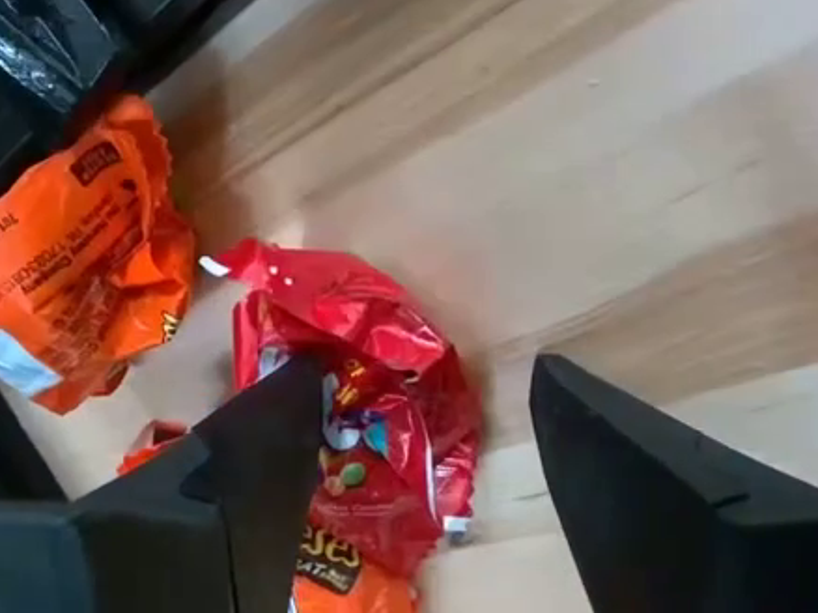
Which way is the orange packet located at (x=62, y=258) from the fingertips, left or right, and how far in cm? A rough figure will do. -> 6 centimetres to the left
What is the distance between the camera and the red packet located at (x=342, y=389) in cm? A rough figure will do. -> About 10 centimetres
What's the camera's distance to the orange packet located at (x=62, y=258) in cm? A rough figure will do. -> About 10 centimetres
